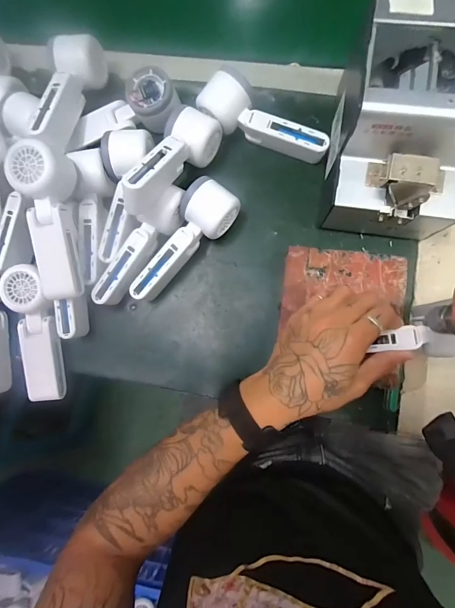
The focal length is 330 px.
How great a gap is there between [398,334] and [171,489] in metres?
0.262

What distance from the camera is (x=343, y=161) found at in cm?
33.6

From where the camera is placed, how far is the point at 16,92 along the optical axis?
414 millimetres

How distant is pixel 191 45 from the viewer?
0.571 m

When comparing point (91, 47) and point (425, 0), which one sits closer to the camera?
point (425, 0)

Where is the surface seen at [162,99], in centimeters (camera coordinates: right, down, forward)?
(-7.7, -24.4, 39.2)

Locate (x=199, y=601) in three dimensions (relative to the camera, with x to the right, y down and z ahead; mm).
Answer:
(-23, 243, 276)

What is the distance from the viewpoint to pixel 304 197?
1.347 ft

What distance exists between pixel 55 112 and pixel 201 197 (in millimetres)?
193

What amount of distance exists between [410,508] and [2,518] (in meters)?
0.858

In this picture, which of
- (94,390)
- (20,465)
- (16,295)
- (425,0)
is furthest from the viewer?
(94,390)

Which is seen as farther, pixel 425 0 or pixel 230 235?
pixel 230 235

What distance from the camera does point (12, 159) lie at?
0.336 metres

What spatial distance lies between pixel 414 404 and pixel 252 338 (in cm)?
20.1

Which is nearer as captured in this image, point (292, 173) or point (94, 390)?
point (292, 173)

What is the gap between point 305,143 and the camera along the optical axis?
1.259 feet

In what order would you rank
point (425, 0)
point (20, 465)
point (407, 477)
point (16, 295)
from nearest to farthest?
1. point (425, 0)
2. point (16, 295)
3. point (407, 477)
4. point (20, 465)

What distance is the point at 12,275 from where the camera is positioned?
1.234ft

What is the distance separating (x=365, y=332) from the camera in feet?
0.936

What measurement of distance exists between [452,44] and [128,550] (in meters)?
0.547

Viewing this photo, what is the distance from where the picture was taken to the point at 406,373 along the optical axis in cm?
39.2

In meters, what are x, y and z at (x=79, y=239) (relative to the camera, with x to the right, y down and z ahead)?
(-0.179, -0.078, 0.399)

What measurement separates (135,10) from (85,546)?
0.708 metres
